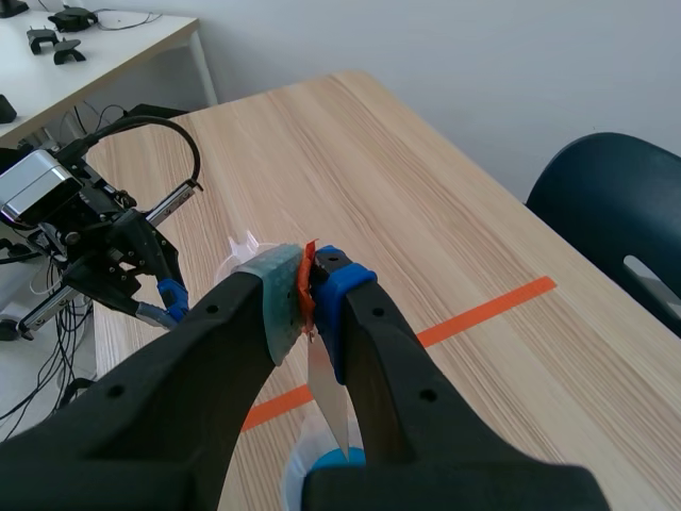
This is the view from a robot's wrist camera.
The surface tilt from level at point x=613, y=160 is 56 deg.
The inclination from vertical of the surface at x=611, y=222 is 14 deg.
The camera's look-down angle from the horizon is 48 deg.
